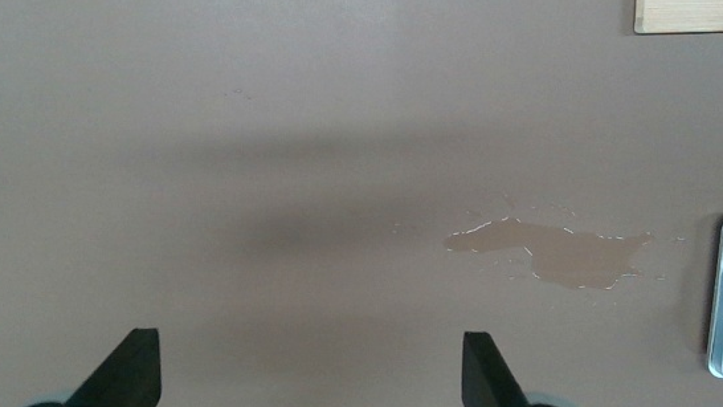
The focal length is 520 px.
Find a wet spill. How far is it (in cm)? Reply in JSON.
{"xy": [570, 259], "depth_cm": 58.4}
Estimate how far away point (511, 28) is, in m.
0.53
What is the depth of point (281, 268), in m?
0.57
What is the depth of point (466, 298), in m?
0.59
